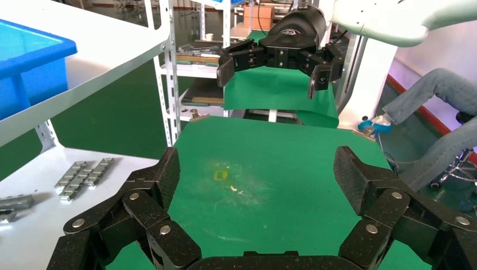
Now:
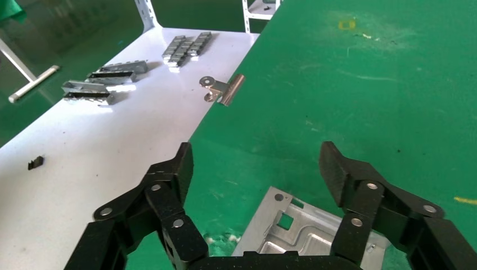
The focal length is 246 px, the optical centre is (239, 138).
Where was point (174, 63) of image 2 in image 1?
[66, 197]
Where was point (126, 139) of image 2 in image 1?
out of view
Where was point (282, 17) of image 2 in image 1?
hidden
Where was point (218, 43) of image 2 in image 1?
[119, 170]
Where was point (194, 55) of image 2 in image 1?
[91, 185]
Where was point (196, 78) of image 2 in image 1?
hidden
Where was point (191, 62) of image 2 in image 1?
[87, 192]
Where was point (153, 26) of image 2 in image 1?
[54, 145]
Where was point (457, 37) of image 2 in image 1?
[295, 192]
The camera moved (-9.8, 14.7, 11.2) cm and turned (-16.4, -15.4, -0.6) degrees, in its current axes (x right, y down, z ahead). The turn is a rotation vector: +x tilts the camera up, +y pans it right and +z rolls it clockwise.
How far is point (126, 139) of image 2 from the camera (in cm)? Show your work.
Match in image 1: out of view, so can't triangulate
Depth ≈ 48.3 cm
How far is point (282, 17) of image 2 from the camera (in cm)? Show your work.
Match in image 1: hidden, so can't triangulate
Depth ≈ 53.3 cm
